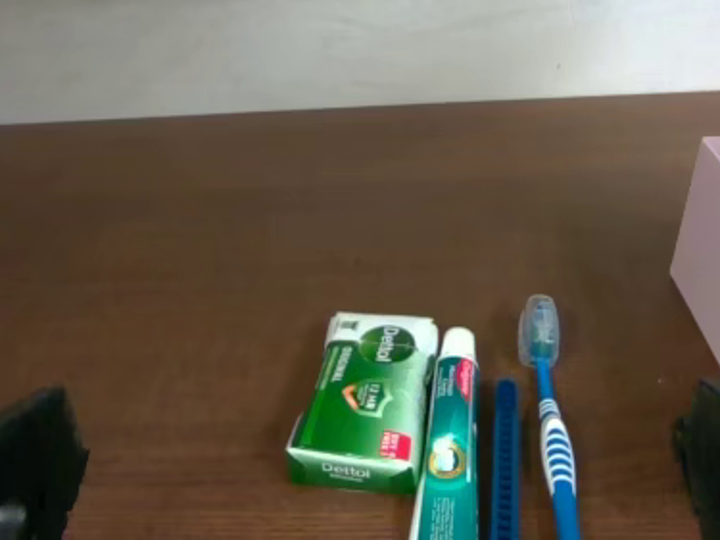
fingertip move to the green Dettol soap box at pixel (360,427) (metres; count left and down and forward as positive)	(0.010, 0.134, 0.125)
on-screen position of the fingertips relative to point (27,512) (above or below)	above
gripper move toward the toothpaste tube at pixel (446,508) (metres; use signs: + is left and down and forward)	(-0.025, 0.149, 0.097)
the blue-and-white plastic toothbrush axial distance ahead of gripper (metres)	0.193
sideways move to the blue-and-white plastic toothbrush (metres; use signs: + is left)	-0.081
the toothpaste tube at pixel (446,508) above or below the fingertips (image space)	below
